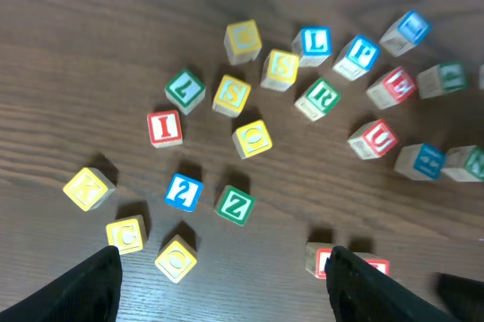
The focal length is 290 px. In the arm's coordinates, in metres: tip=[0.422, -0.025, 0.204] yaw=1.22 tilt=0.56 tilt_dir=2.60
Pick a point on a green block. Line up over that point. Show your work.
Green block: at (234, 206)
Going straight down, the gripper lands at: (196, 211)
Error right in the picture ≈ 0.034 m
Error up in the picture ≈ 0.008 m
Picture right, in the arm's axes = (cos(yaw), sin(yaw)) = (cos(1.22), sin(1.22)) = (0.344, 0.939)
Picture up, in the arm's axes = (-sin(yaw), cos(yaw)) = (-0.939, 0.344)
Move = error right × picture right + error up × picture up = 0.034 × (0.344, 0.939) + 0.008 × (-0.939, 0.344) = (0.004, 0.035) m
Target = tip + move = (0.422, -0.025) + (0.004, 0.035) = (0.426, 0.010) m
Distance to move = √(0.004² + 0.035²) = 0.035 m
Already lined up (within 0.02 m)? 0.035 ≥ 0.02, so no
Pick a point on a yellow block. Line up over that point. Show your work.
Yellow block: at (125, 231)
Going straight down, the gripper lands at: (196, 211)
Error right in the picture ≈ -0.068 m
Error up in the picture ≈ -0.015 m
Picture right, in the arm's axes = (cos(yaw), sin(yaw)) = (cos(1.22), sin(1.22)) = (0.344, 0.939)
Picture up, in the arm's axes = (-sin(yaw), cos(yaw)) = (-0.939, 0.344)
Move = error right × picture right + error up × picture up = -0.068 × (0.344, 0.939) + (-0.015) × (-0.939, 0.344) = (-0.009, -0.069) m
Target = tip + move = (0.422, -0.025) + (-0.009, -0.069) = (0.413, -0.094) m
Distance to move = √((-0.009)² + (-0.069)²) = 0.070 m
Already lined up (within 0.02 m)? 0.070 ≥ 0.02, so no
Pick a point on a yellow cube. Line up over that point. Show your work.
Yellow cube: at (177, 260)
Going straight down, the gripper lands at: (196, 211)
Error right in the picture ≈ -0.019 m
Error up in the picture ≈ -0.043 m
Picture right, in the arm's axes = (cos(yaw), sin(yaw)) = (cos(1.22), sin(1.22)) = (0.344, 0.939)
Picture up, in the arm's axes = (-sin(yaw), cos(yaw)) = (-0.939, 0.344)
Move = error right × picture right + error up × picture up = -0.019 × (0.344, 0.939) + (-0.043) × (-0.939, 0.344) = (0.034, -0.033) m
Target = tip + move = (0.422, -0.025) + (0.034, -0.033) = (0.456, -0.058) m
Distance to move = √(0.034² + (-0.033)²) = 0.047 m
Already lined up (within 0.02 m)? 0.047 ≥ 0.02, so no
